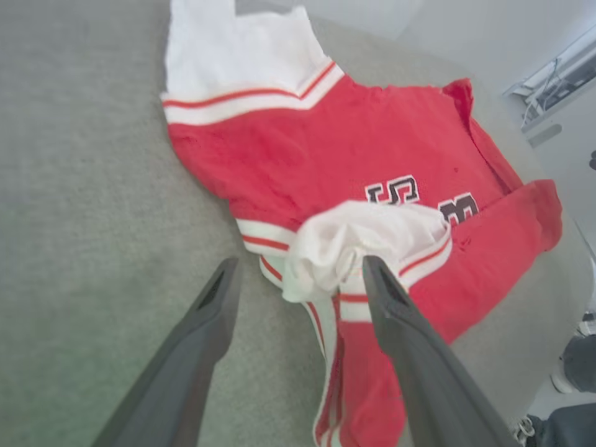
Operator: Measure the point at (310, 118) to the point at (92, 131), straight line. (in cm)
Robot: around 14.2 centimeters
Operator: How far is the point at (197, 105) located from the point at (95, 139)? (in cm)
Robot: around 5.8 centimeters
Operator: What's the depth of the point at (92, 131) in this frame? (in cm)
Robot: around 16.5 centimeters
